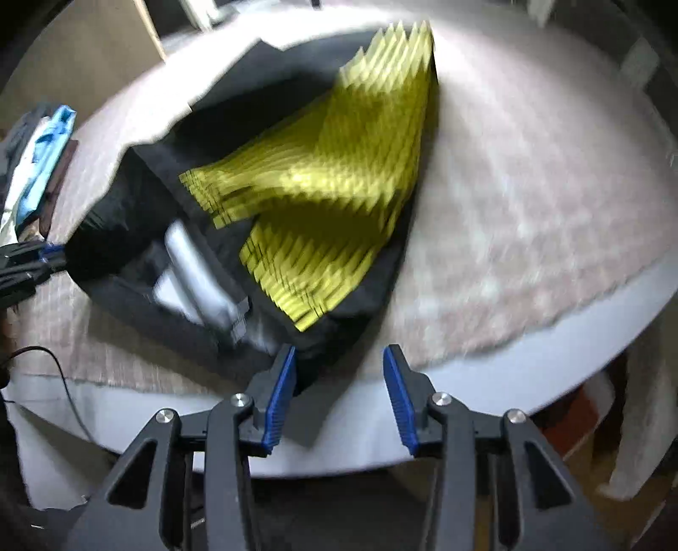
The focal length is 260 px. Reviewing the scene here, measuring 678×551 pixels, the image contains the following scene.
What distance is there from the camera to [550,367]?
5.85 inches

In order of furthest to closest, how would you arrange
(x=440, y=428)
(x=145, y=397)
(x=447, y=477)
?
(x=145, y=397) > (x=440, y=428) > (x=447, y=477)

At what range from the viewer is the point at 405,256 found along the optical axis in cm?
19.4

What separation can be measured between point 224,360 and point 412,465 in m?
0.158

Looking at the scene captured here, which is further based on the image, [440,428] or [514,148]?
[514,148]

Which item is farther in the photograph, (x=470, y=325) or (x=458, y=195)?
(x=458, y=195)

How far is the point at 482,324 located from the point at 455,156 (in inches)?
6.24

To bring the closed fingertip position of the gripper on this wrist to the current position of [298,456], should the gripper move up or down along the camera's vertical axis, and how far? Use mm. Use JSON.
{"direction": "down", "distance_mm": 91}

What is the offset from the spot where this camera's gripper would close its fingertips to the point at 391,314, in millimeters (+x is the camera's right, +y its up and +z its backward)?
(34, 14, -53)

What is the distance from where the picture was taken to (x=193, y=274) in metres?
0.188

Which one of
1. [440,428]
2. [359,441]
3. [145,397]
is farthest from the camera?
[145,397]

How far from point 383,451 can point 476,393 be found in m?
0.077

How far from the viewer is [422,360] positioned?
16.9 centimetres

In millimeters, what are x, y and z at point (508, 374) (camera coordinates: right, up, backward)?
(122, -67, -155)

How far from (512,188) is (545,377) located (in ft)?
0.564

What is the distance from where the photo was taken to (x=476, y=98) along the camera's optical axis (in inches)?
8.99

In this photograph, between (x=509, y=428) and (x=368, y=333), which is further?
(x=368, y=333)

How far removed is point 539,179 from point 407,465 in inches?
11.48

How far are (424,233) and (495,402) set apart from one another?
14.1cm

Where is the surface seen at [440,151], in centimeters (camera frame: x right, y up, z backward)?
(9.4, 12.5, -21.6)

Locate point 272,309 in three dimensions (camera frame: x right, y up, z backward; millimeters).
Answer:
(-47, -18, -176)

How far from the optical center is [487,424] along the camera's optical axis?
2.73 inches

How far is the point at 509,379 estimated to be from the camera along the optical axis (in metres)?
0.153

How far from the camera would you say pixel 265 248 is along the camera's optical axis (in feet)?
0.614

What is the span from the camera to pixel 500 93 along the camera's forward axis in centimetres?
23.0

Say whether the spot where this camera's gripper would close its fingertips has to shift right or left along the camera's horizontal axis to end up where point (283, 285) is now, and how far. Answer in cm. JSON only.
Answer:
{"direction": "left", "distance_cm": 4.1}

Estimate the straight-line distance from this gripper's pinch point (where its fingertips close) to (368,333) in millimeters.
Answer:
54
